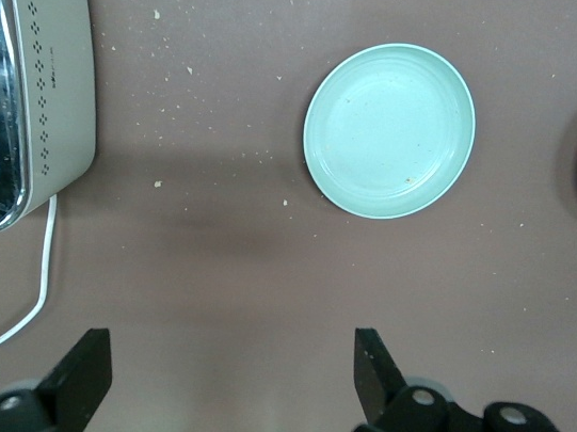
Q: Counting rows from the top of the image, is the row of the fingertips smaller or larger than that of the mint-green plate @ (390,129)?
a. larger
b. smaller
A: a
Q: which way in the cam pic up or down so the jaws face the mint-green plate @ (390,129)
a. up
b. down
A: a
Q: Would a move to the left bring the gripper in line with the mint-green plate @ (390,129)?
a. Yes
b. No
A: b
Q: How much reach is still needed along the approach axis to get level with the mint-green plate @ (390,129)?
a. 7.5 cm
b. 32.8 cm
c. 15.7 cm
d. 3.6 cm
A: b
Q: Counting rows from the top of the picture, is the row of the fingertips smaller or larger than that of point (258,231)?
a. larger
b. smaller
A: a
